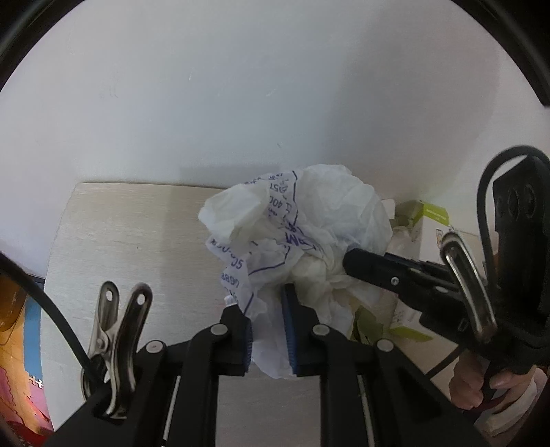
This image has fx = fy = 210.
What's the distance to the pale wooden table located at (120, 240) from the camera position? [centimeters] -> about 17.5 centimeters
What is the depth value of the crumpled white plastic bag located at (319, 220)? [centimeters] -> about 13.9 centimeters
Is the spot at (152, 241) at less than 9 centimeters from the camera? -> no
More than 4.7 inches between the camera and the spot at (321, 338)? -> no
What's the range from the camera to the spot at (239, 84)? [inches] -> about 6.0 inches
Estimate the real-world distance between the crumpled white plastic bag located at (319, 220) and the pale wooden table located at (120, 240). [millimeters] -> about 187 millimeters
